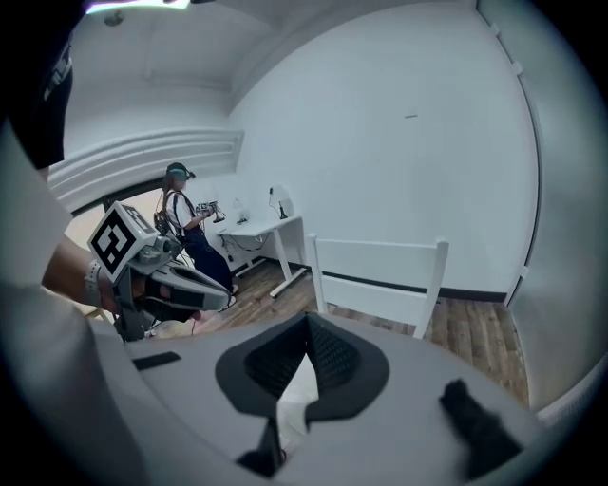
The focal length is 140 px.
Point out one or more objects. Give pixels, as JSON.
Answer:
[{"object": "person", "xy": [183, 223]}]

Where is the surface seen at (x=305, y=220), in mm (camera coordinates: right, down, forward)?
(-1, -245, 1639)

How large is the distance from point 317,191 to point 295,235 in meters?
0.662

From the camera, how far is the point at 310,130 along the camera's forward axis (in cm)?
116.9

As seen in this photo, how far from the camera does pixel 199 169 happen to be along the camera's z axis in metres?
1.689

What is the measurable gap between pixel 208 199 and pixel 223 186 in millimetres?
328

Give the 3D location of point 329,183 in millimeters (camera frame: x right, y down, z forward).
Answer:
(223, -551, 1288)

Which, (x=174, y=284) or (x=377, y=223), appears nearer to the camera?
(x=174, y=284)

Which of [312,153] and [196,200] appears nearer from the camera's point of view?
[312,153]

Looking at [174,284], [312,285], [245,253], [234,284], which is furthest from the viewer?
[245,253]

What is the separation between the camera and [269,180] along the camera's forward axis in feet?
5.734

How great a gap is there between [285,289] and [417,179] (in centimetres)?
169.2

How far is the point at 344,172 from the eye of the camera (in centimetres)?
115.9

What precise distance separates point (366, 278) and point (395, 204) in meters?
0.919

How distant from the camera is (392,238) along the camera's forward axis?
1.113 meters

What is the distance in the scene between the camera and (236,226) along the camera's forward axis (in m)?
2.108

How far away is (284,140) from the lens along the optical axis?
137.8 centimetres

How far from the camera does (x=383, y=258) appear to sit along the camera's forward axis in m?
0.327
